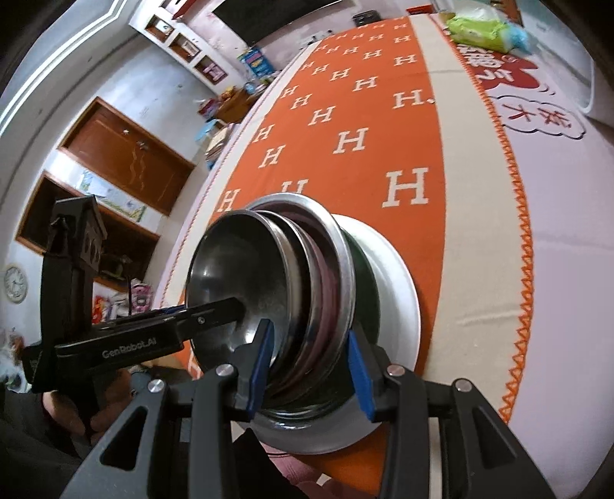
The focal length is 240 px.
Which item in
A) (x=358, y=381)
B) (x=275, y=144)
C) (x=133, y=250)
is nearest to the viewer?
(x=358, y=381)

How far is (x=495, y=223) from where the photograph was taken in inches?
5.72

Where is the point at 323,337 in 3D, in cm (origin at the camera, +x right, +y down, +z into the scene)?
(0.8, 3.7, 11.4)

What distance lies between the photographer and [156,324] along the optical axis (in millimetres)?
101

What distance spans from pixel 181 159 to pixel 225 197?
3402 mm

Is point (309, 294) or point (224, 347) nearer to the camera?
point (309, 294)

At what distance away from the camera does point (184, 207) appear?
8.618 ft

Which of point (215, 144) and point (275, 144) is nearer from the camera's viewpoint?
point (275, 144)

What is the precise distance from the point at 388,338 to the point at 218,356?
0.400ft

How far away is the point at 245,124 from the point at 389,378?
64.1 centimetres

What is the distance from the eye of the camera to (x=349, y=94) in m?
0.326

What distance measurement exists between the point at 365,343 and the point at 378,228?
5.37 inches

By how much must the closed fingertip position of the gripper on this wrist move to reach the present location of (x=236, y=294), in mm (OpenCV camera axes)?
(-56, -14, 43)

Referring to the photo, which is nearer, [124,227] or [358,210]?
[358,210]

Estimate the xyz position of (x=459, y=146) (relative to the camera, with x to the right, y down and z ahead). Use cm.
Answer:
(15.9, -12.3, 18.6)

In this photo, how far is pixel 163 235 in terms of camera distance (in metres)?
2.709

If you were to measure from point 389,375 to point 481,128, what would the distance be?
27.4 cm

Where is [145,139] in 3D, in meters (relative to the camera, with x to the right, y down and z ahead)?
(-2.347, -1.802, 2.419)

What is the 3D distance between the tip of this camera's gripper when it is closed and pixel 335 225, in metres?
0.060

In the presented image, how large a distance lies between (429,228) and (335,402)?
15.6 cm

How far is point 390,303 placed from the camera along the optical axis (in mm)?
157

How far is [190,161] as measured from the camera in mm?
3101

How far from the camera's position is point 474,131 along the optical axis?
7.07 inches

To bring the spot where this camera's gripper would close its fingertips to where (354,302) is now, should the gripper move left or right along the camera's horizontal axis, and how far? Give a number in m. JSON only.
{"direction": "right", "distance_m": 0.022}

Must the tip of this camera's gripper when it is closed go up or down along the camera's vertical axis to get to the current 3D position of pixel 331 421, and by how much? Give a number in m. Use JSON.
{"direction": "down", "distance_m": 0.077}

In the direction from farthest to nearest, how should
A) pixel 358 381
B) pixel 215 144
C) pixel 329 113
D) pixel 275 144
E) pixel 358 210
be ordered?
pixel 215 144, pixel 275 144, pixel 329 113, pixel 358 210, pixel 358 381

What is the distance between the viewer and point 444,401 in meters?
0.062
